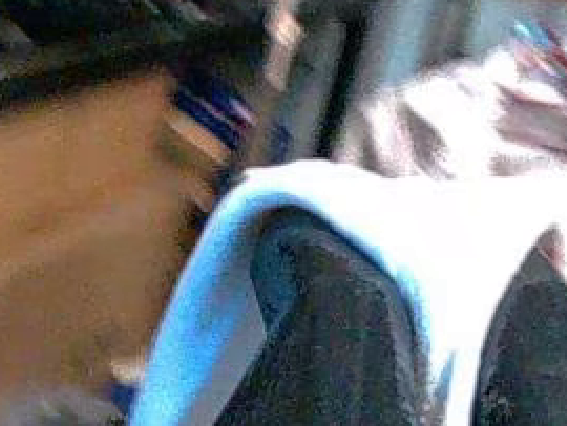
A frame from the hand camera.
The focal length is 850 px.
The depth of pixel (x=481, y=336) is 71 mm.
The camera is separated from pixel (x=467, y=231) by 82 mm.
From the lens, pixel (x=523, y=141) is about 911 mm away.
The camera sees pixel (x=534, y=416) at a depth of 62 mm.
